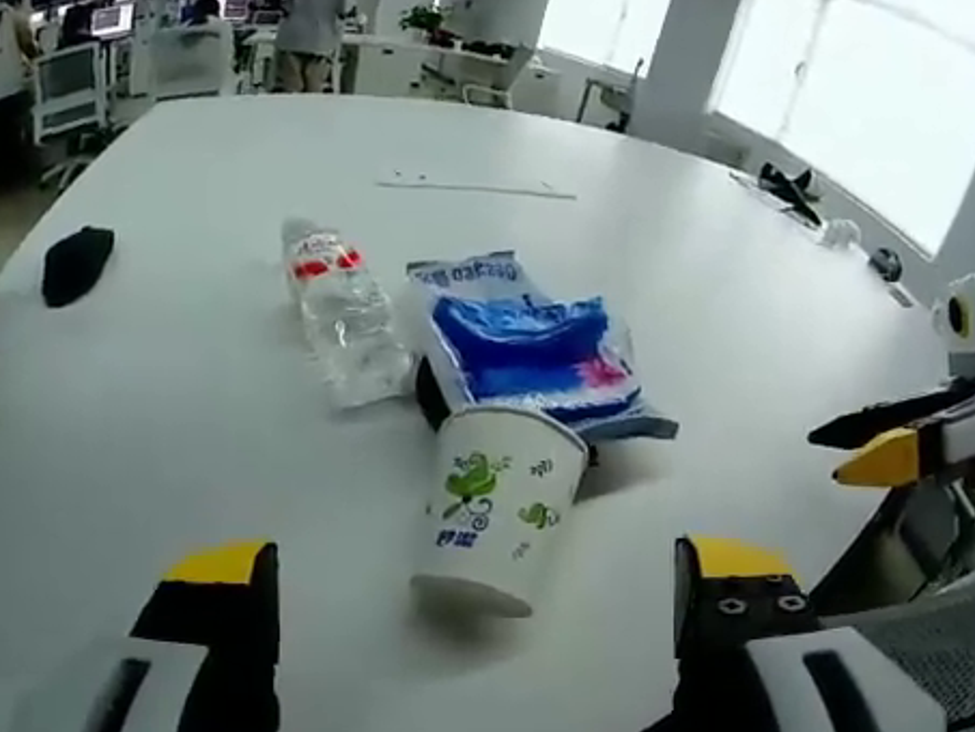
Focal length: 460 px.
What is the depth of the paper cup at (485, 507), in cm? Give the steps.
True span ≈ 5.9 cm
Endpoints: (429, 497), (565, 523)
Apparent span = √((565 - 429)² + (523 - 497)²) = 138 px
Distance from the camera = focal length × true span / apparent span = 460 × 5.9 / 138 = 19.7 cm
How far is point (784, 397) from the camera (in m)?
0.379
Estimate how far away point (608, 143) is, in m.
1.075
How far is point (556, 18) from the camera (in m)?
3.662
